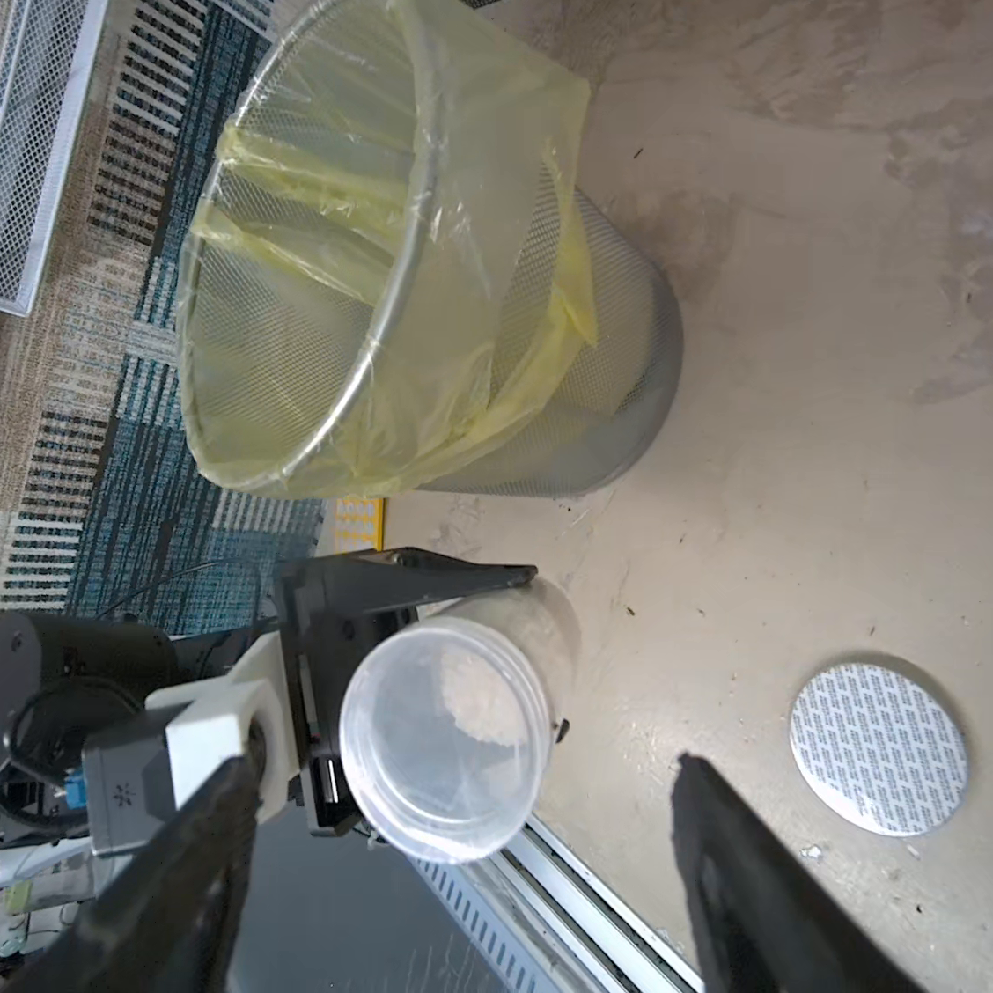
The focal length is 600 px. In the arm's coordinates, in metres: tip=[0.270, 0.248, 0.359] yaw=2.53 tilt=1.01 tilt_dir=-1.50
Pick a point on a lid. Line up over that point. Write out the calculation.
Lid: pixel (445, 741)
Where the gripper would land: (901, 679)
Gap right in the image ≈ -0.047 m
Gap up in the image ≈ -0.002 m
Image right, in the arm's axes = (cos(yaw), sin(yaw)) = (cos(2.53), sin(2.53)) = (-0.819, 0.574)
Image up, in the arm's axes = (-sin(yaw), cos(yaw)) = (-0.574, -0.819)
Move = gap right × image right + gap up × image up = -0.047 × (-0.819, 0.574) + (-0.002) × (-0.574, -0.819) = (0.040, -0.025) m
Goal = tip + move = (0.270, 0.248) + (0.040, -0.025) = (0.310, 0.223) m
Distance to move = √(0.040² + (-0.025)²) = 0.047 m
Lined up before moving (within 0.02 m)? 0.047 ≥ 0.02, so no
